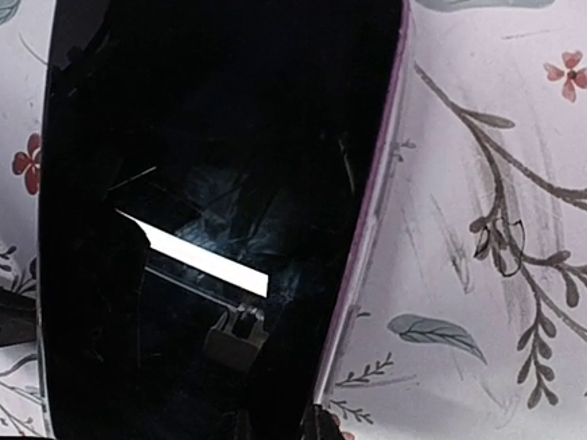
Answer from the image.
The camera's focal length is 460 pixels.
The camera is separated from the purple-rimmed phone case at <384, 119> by 3.2 inches.
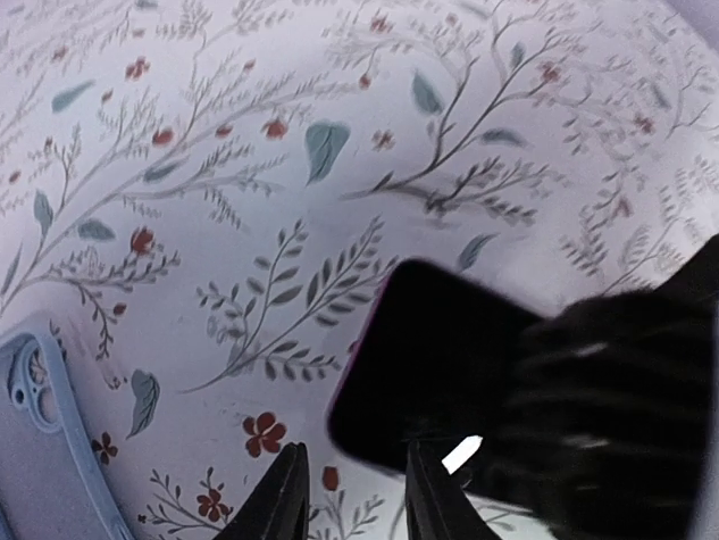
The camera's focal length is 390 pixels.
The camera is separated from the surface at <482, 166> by 6.6 inches.
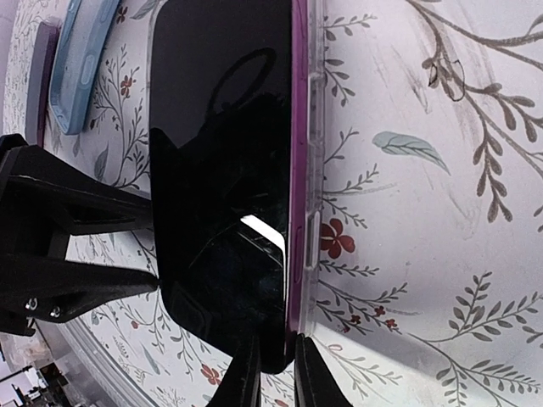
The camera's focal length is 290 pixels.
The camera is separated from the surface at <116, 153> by 6.0 inches.
